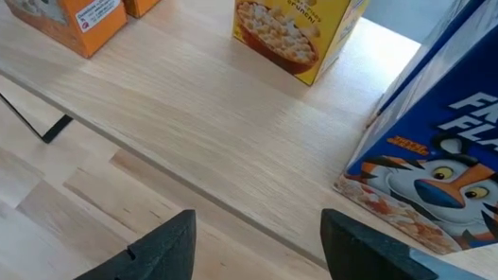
**Question:** Name the horizontal side of the cereal box @ (437, 174), as seen in the picture, where the gripper is.
**Answer:** left

**Question:** Which way should the gripper move sideways to line up with the orange box @ (79, 21), left or right?
**Answer:** left

**Question:** In the camera frame, which vertical direction should the end effector take to reach the orange box @ (79, 21): down or up?
**Answer:** up

**Question:** With the orange box @ (79, 21) as the fixed target, is the cereal box @ (437, 174) moved down or up in the image?
**Answer:** up

**Question:** Would the fingertips overshoot the level of the cereal box @ (437, 174) were the gripper moved 4 centimetres forward along its axis? (Y/N)
**Answer:** Y

